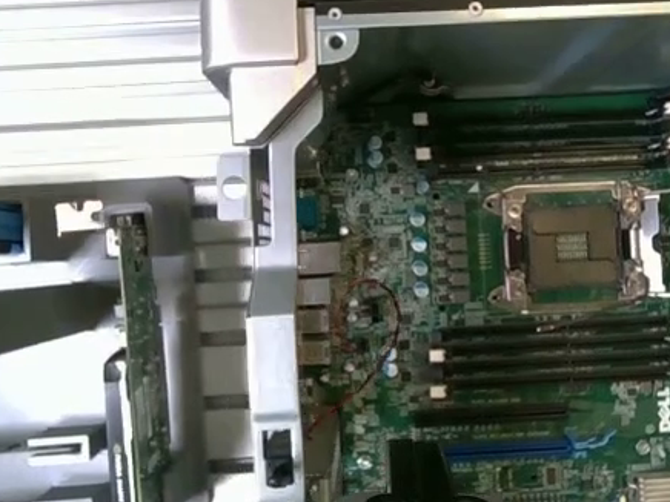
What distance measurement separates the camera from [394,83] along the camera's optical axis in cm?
31.6

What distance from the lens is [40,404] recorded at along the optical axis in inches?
15.05

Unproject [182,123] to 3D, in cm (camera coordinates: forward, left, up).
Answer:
(38.9, 9.7, 8.2)

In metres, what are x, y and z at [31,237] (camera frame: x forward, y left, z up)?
(0.347, 0.170, 0.008)

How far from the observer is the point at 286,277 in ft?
0.735

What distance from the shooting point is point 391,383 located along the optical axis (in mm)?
361

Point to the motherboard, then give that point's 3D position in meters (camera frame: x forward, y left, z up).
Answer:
(600, 301), at (0.354, -0.158, -0.030)

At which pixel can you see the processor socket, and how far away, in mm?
(563, 246), 355 mm

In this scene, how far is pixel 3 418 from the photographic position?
38.4 centimetres

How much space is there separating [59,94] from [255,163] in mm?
232

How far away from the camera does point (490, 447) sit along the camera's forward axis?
13.84 inches

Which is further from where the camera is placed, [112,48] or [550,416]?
[112,48]

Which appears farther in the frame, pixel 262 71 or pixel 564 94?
pixel 564 94

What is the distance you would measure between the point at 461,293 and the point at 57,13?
31.5 centimetres

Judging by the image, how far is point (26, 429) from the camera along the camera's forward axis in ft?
1.257

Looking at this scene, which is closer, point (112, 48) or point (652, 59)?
point (652, 59)

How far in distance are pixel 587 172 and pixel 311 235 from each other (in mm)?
171

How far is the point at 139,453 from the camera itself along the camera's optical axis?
1.011ft

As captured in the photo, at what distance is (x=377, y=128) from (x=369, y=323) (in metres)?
0.117
